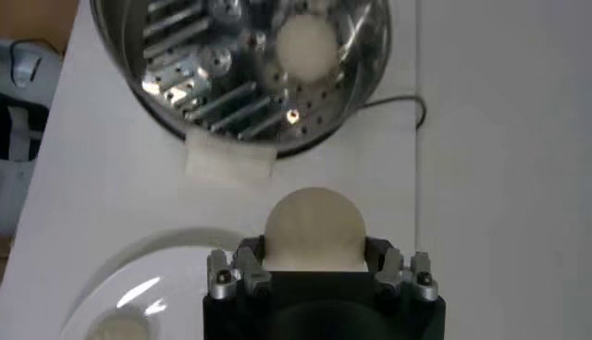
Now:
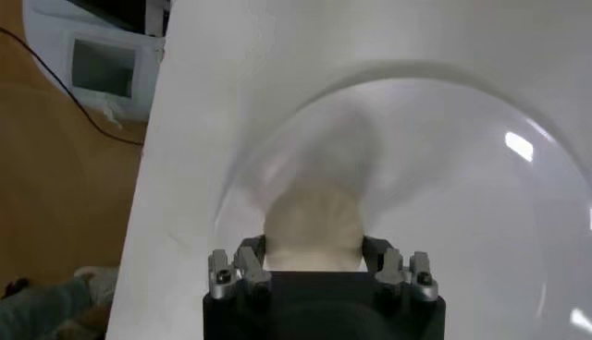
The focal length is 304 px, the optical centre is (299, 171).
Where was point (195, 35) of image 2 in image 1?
[41, 224]
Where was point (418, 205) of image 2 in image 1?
[198, 314]
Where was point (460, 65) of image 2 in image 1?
[218, 226]
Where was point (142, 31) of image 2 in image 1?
[7, 158]
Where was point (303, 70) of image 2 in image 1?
[121, 239]
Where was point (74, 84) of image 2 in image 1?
out of view
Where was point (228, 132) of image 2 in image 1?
[67, 286]
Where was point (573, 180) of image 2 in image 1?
hidden
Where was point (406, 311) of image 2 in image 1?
on the gripper
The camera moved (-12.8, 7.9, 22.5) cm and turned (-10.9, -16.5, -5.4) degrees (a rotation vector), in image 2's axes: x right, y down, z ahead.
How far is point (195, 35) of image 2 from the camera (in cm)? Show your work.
Match in image 1: (41, 224)
Lens distortion: small
Corrected for the turn = (41, 224) rotated by (10.9, 16.5, 5.4) degrees = (165, 145)
Parallax in y = 145 − 35 = 110 px
Pixels from centre = 145 − 171 = -26 px
Depth = (focal length × move down − pixels from centre × move ahead) ÷ parallax = (304 × 7.9 − (-26) × 22.5) ÷ 110 = (2401.6 − (-585)) ÷ 110 = 2986.6 ÷ 110 = 27.2 cm
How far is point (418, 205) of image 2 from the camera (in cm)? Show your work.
Match in image 1: (198, 314)
Lens distortion: small
Corrected for the turn = (198, 314) rotated by (10.9, 16.5, 5.4) degrees = (284, 238)
Parallax in x = 284 − 418 = -134 px
Pixels from centre = 284 − 299 = -15 px
Depth = (focal length × move right − pixels from centre × move ahead) ÷ parallax = (304 × (-12.8) − (-15) × 22.5) ÷ (-134) = (-3891.2 − (-337.5)) ÷ (-134) = -3553.7 ÷ (-134) = 26.5 cm
